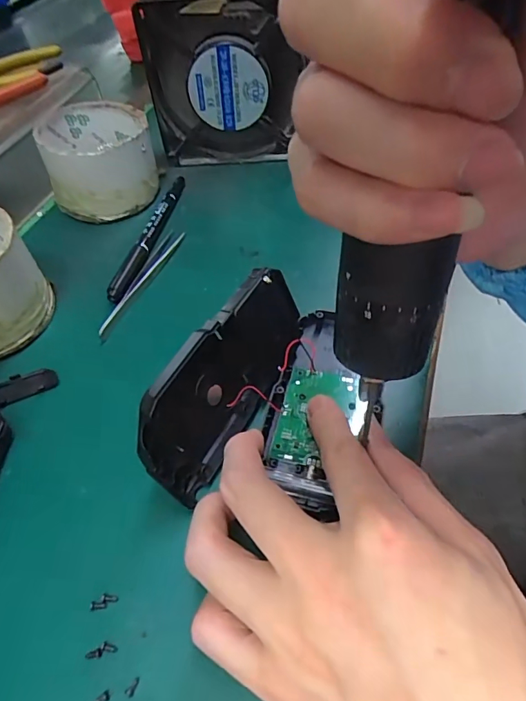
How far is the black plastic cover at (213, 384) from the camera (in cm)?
22.5
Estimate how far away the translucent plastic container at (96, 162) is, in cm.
35.7
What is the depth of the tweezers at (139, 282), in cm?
30.8
